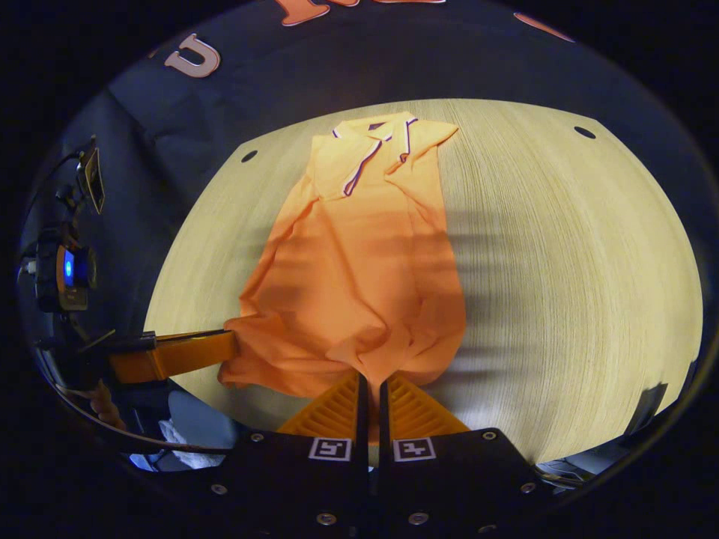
How far does the orange polo shirt at pixel <359, 277> lie from the point of view of this shot?
A. 244 mm B. 367 mm C. 551 mm

A

If you stretched a string from the orange polo shirt at pixel <359, 277> straight to the spot at <270, 127>, how long would it be?
A. 1474 mm B. 687 mm C. 3163 mm

B

What's the range from the camera to the spot at <270, 127>?
A. 321 mm B. 597 mm

B

How far does the camera sit from the spot at <502, 230>?
A. 109 mm B. 229 mm

B

Tell me if the spot at <339, 129> is beyond 1000 mm from the camera.
A. Yes B. No

B

